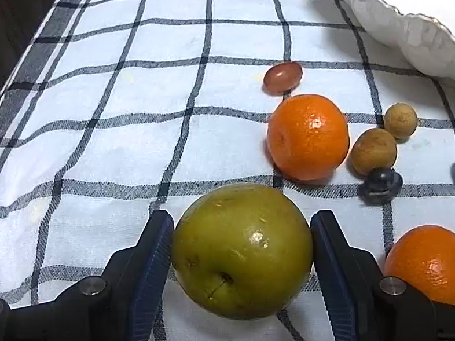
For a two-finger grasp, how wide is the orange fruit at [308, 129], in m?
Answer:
0.04 m
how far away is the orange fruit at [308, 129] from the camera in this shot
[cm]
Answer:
17 cm
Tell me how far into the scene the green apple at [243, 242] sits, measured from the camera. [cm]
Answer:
10 cm
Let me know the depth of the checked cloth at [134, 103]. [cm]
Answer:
22 cm
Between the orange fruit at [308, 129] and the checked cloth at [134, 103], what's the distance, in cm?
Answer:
11 cm
